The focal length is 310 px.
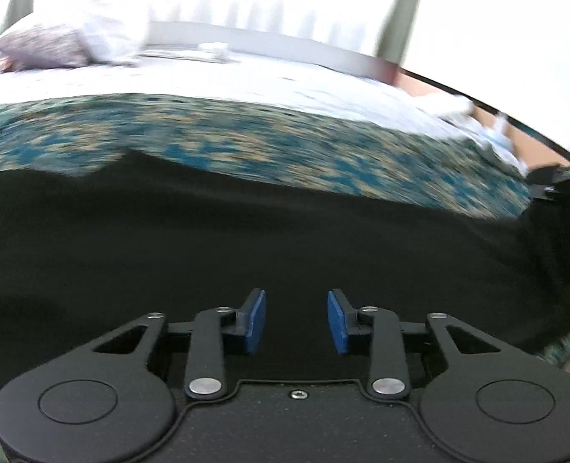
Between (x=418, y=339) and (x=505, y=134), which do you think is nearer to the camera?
(x=418, y=339)

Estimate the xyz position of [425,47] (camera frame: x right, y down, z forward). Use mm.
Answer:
(764, -1009, 1368)

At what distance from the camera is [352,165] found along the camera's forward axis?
45.8cm

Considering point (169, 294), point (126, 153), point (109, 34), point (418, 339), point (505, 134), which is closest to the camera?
point (418, 339)

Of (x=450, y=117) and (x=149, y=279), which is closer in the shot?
(x=149, y=279)

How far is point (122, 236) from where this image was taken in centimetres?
21.3

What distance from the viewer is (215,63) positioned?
1.05 meters

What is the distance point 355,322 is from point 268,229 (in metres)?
0.17

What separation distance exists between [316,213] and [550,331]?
0.27 meters

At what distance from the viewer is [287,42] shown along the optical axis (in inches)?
60.08

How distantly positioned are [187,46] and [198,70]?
28.45 inches

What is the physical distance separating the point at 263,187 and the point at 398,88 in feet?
5.59

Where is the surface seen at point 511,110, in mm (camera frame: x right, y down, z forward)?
(906, -479, 937)

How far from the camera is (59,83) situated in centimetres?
58.0

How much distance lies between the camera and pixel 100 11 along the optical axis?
0.70 meters

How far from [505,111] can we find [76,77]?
4.976 ft

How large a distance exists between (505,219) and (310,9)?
1.62m

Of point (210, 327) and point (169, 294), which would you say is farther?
point (169, 294)

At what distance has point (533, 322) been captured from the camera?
0.729 feet

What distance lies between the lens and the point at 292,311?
197mm

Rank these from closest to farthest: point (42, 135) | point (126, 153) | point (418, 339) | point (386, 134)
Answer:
point (418, 339) → point (126, 153) → point (42, 135) → point (386, 134)

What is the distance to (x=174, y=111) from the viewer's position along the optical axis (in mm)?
493

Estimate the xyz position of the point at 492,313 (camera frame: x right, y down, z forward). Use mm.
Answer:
(183, 75, 226)
